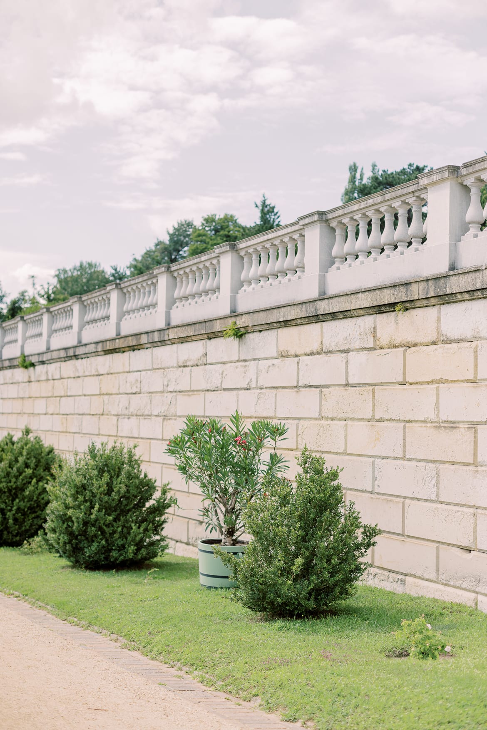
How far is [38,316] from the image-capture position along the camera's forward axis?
63.4ft

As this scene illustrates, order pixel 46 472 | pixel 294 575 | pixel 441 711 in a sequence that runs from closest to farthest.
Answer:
pixel 441 711
pixel 294 575
pixel 46 472

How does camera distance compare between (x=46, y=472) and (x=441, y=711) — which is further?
(x=46, y=472)

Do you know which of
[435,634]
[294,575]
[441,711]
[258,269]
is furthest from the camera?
[258,269]

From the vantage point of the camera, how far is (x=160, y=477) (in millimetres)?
12297

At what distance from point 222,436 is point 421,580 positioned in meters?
2.66

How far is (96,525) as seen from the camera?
977cm

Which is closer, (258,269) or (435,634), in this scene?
(435,634)

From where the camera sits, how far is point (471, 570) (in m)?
6.82

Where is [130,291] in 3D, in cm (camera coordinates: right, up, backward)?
(-226, 146, -1444)

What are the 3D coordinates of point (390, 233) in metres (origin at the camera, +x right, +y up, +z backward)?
(1.66, 1.49, -8.15)

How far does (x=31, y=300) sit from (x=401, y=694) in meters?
56.0

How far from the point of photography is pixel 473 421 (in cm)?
681

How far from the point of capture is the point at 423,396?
7.39 metres

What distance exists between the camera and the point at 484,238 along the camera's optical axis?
271 inches

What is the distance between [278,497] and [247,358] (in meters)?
3.62

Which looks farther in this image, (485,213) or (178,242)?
(178,242)

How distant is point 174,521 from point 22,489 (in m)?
3.05

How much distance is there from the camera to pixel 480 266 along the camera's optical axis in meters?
6.76

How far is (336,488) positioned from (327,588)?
0.91 metres

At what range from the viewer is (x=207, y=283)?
11562 mm

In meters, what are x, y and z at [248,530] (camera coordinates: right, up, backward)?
(0.05, -1.59, -6.95)

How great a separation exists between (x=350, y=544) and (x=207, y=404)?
15.7ft
